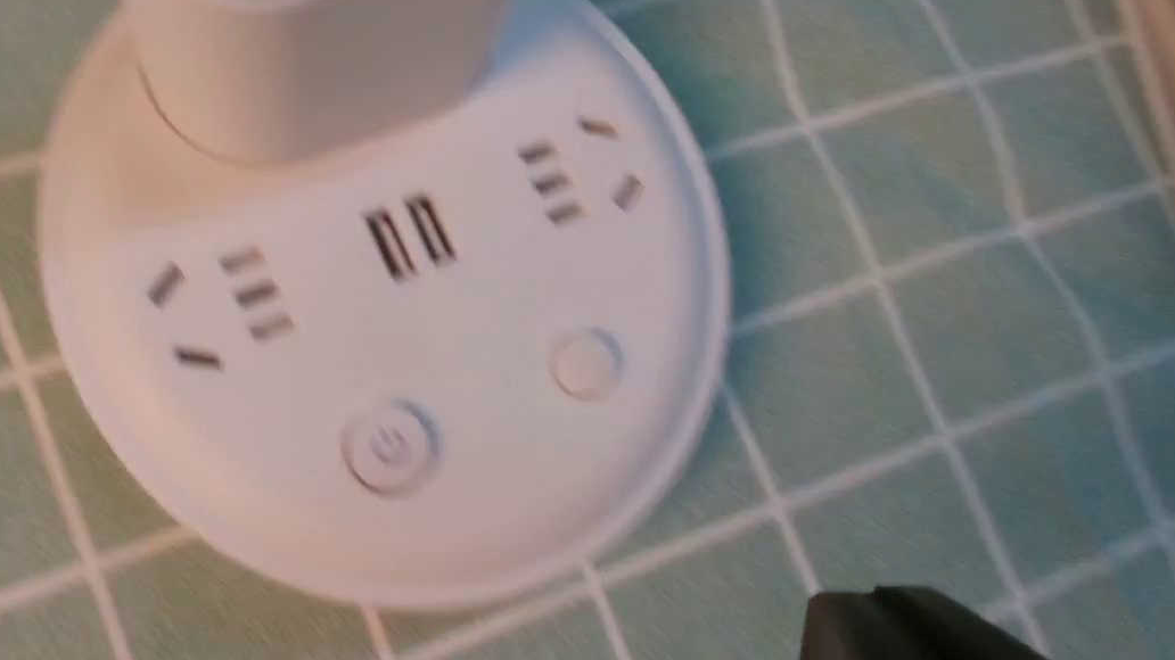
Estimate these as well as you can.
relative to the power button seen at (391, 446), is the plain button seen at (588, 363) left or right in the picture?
right
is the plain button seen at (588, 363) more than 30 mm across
Nope.
